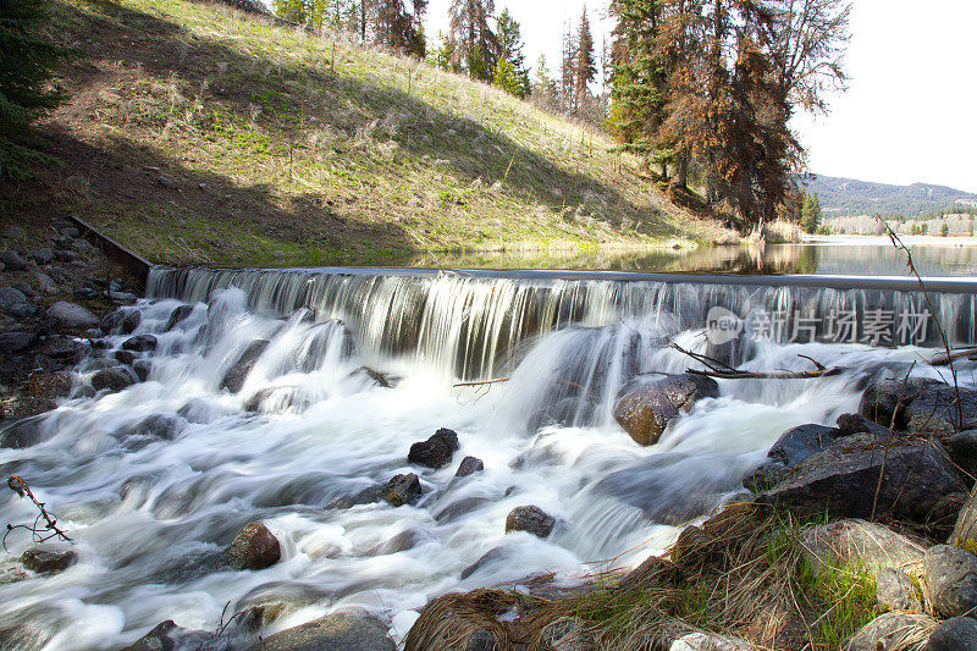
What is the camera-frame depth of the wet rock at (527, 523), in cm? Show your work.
Opposite edges: (506, 516), (555, 524)
Real size across the view ≈ 35.6 cm
Apparent size = sqrt((555 - 506)^2 + (524 - 516)^2) = 50 px
Focal length ≈ 590 px
Distance from the camera = focal length * real size / apparent size = 590 * 35.6 / 50 = 420.1 cm
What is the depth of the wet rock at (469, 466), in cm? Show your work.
Opposite edges: (455, 474), (483, 463)
Real size across the view ≈ 28.2 cm
Apparent size = sqrt((483 - 455)^2 + (474 - 463)^2) = 30 px
Distance from the camera = focal length * real size / apparent size = 590 * 28.2 / 30 = 554.6 cm
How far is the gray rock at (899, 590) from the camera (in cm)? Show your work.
Opposite edges: (876, 591), (917, 590)
Real size across the view ≈ 14.6 cm
Apparent size = sqrt((917 - 876)^2 + (591 - 590)^2) = 41 px
Distance from the camera = focal length * real size / apparent size = 590 * 14.6 / 41 = 210.1 cm
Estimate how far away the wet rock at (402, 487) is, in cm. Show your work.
Opposite edges: (381, 491), (422, 491)
Real size across the view ≈ 35.1 cm
Apparent size = 422 - 381 = 41 px
Distance from the camera = focal length * real size / apparent size = 590 * 35.1 / 41 = 505.1 cm
